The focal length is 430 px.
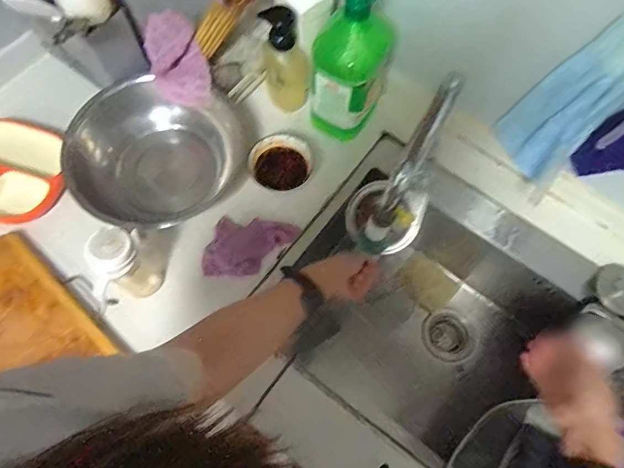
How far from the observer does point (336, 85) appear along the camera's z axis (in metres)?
0.692

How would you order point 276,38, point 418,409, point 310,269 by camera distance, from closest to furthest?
point 310,269 → point 276,38 → point 418,409

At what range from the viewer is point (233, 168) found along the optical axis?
0.750 m

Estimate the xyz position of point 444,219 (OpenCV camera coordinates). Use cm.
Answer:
(27.1, -2.9, 87.7)

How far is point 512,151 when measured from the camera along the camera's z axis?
2.451ft

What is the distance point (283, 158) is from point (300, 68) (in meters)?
0.158

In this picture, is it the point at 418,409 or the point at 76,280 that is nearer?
the point at 76,280

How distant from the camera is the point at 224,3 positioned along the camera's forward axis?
0.723 metres

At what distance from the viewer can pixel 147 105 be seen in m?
0.787

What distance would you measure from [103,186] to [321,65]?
0.439 meters

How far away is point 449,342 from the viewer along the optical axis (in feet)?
3.086

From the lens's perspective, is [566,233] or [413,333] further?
[413,333]

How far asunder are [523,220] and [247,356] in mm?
619

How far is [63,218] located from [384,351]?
687 millimetres

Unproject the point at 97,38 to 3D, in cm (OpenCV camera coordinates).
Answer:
(-35.3, -32.2, 70.6)

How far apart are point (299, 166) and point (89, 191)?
37.7cm

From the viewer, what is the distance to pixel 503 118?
2.388ft

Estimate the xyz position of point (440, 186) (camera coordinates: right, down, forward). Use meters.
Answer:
(0.252, -0.094, 0.841)

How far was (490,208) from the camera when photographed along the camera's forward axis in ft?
2.748

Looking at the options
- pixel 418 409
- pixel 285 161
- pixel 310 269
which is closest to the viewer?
pixel 310 269

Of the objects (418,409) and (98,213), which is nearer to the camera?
(98,213)

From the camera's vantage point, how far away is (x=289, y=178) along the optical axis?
0.793 meters

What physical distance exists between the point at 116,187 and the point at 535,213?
78.2 cm
